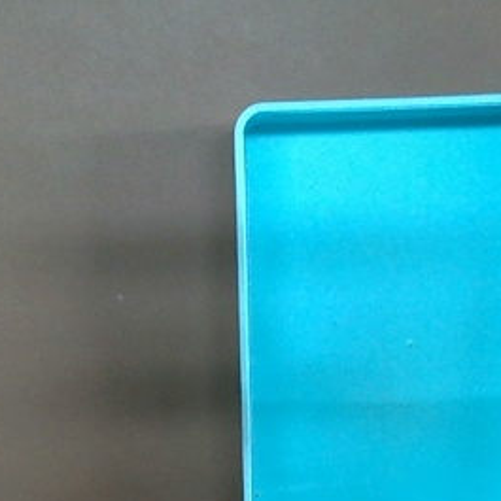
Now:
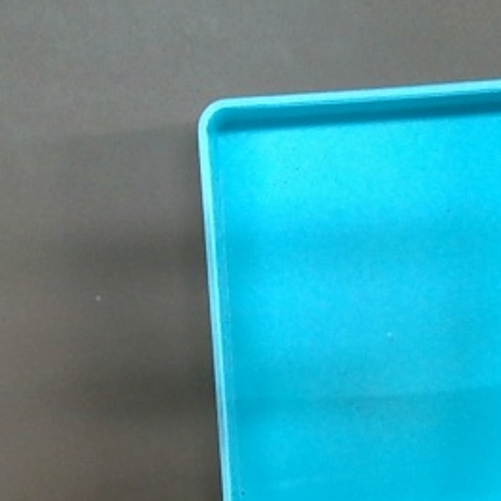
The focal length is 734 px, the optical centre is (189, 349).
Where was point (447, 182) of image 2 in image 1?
[472, 192]
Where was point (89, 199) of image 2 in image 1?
[116, 198]
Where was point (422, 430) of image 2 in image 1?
[438, 437]
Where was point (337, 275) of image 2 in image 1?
[360, 280]
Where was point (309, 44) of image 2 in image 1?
[341, 50]
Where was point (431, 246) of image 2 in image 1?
[455, 255]
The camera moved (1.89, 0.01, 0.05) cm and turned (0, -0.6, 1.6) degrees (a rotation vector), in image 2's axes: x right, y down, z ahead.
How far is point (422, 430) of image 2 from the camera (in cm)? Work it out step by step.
In image 1: (438, 437)
Lens distortion: small
Corrected for the turn = (438, 437) rotated by (0, 0.6, -1.6) degrees = (449, 430)
Disparity in x = 449 − 422 = 27 px
Pixels from centre = 449 − 189 = 260 px
Depth = (focal length × move right − pixels from centre × move ahead) / disparity = (734 × 1.89 − 260 × 0.05) / 27 = (1387.26 − 13) / 27 = 1374.26 / 27 = 50.9 cm
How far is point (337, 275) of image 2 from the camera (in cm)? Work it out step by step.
In image 1: (360, 280)
Lens distortion: small
Corrected for the turn = (360, 280) rotated by (0, 0.6, -1.6) degrees = (366, 275)
Disparity in x = 366 − 337 = 29 px
Pixels from centre = 366 − 189 = 177 px
Depth = (focal length × move right − pixels from centre × move ahead) / disparity = (734 × 1.89 − 177 × 0.05) / 29 = (1387.26 − 8.85) / 29 = 1378.41 / 29 = 47.5 cm
